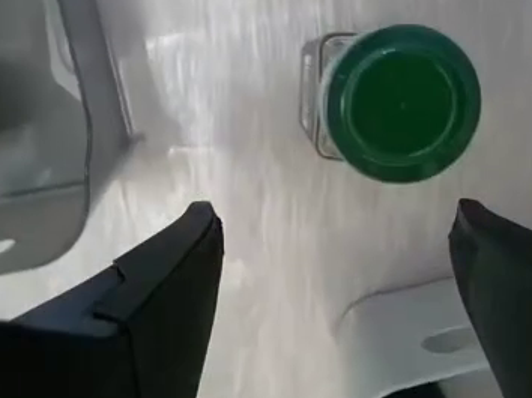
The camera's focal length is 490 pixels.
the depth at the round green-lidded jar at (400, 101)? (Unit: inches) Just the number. 4.9
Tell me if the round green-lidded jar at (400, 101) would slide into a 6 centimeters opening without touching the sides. yes
